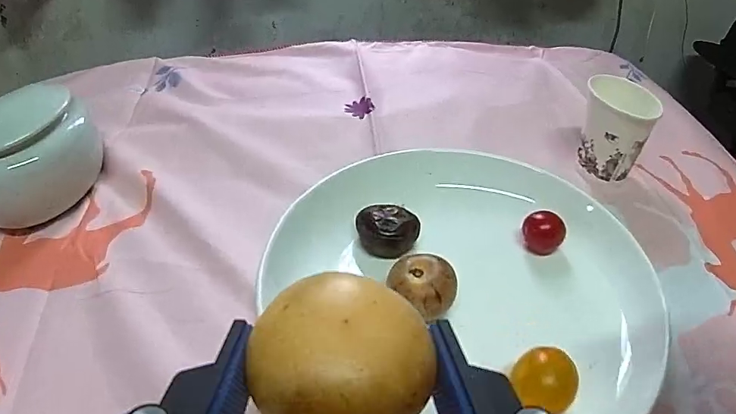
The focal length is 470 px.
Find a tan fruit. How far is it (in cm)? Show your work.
Location: (421, 286)
Opposite edges: (401, 257), (452, 306)
Size in the image = sqrt((452 - 401)^2 + (306 - 257)^2) = 71 px
Actual size: about 4.1 cm
Depth = focal length * actual size / size in the image = 470 * 4.1 / 71 = 27.1 cm
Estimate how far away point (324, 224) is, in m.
0.311
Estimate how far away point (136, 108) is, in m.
0.449
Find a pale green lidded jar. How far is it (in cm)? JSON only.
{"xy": [30, 159], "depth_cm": 30.0}
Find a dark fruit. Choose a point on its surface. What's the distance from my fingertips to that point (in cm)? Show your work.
Where the fingertips would meet: at (338, 332), depth: about 13.1 cm
Dark fruit: at (389, 229), depth: about 29.5 cm
Forward = object depth - fingertip depth = 29.5 - 13.1 = 16.4 cm
Right of the fingertips: about 3.2 cm
Down from the fingertips: about -2.3 cm
Total distance = sqrt(forward^2 + right^2 + down^2) = sqrt(16.4^2 + 3.2^2 + (-2.3)^2) = 16.9 cm
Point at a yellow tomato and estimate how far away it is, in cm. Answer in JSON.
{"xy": [544, 379], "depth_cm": 20.2}
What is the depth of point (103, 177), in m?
0.378
